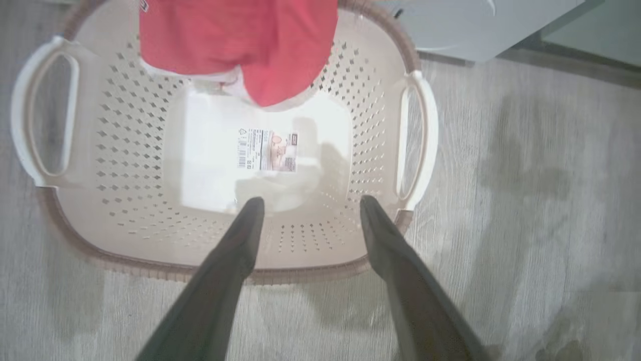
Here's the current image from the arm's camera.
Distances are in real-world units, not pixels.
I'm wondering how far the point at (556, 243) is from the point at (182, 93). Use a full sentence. The distance separating the point at (182, 93) and the point at (556, 243) is roughly 0.635m.
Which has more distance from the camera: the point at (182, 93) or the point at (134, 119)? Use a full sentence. Comparing how far the point at (134, 119) and the point at (182, 93) are from the camera, the farther is the point at (182, 93).
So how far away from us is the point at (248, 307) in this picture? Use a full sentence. From where the picture was taken, the point at (248, 307) is about 0.351m away.
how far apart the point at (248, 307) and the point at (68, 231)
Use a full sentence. As the crow flies, the point at (248, 307) to the point at (68, 231) is 0.234m.
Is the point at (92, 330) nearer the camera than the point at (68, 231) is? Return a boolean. false
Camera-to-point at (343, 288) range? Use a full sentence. The depth of the point at (343, 288) is 0.364m.
